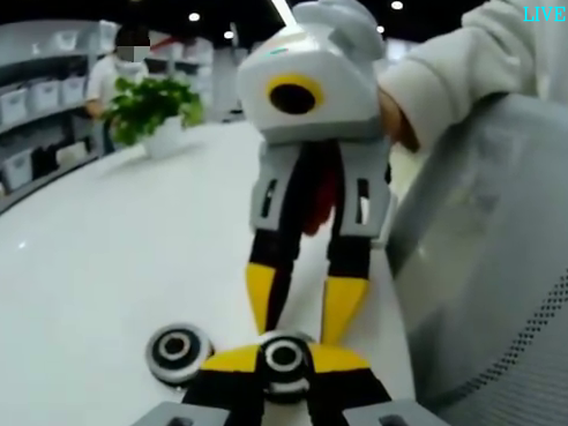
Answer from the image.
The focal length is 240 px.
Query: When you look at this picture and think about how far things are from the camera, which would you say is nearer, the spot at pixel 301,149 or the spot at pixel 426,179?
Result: The spot at pixel 301,149
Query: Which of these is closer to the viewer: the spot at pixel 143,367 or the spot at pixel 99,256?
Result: The spot at pixel 143,367
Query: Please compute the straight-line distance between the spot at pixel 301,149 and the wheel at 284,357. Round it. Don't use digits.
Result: Thirteen centimetres
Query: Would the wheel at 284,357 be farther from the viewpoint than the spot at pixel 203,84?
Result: No
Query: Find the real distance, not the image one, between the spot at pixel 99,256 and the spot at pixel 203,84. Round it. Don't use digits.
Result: Four hundred fifty-two centimetres
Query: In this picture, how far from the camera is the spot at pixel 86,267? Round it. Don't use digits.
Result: Twenty-one centimetres
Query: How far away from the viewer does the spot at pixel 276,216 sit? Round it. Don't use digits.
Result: Fifteen centimetres
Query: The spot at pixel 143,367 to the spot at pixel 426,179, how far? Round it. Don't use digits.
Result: Thirty centimetres
